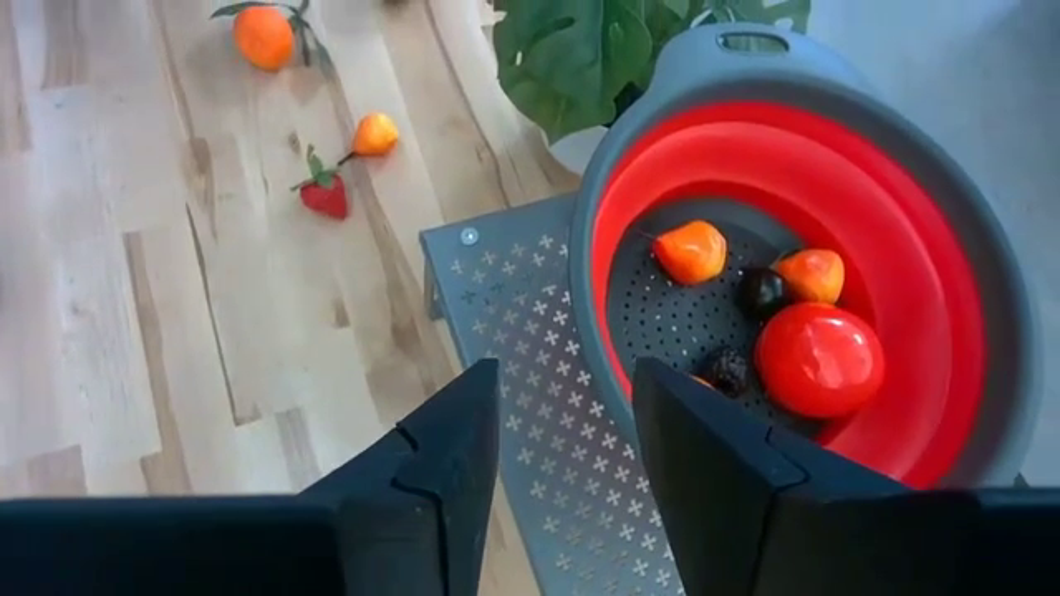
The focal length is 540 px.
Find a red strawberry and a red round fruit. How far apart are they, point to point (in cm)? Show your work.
Red strawberry: at (322, 191), depth ≈ 38.3 cm
Red round fruit: at (819, 350), depth ≈ 24.0 cm
Gap in the image plane ≈ 29.3 cm
Depth gap = 38.3 - 24.0 = 14.3 cm
Total distance = √(gap in the image plane² + depth gap²) = √(29.3² + 14.3²) = 32.6 cm
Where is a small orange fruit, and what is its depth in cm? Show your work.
Pixel: (262, 33)
Edge pixels: (234, 38), (293, 38)
Span in the image = 293 - 234 = 59 px
Real span ≈ 4.4 cm
Depth = focal length × real span / span in the image = 540 × 4.4 / 59 = 40.3 cm
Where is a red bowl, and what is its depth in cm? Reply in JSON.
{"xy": [764, 154], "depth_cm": 26.4}
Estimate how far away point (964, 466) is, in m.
0.210
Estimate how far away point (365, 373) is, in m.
0.376
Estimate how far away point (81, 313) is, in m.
0.355
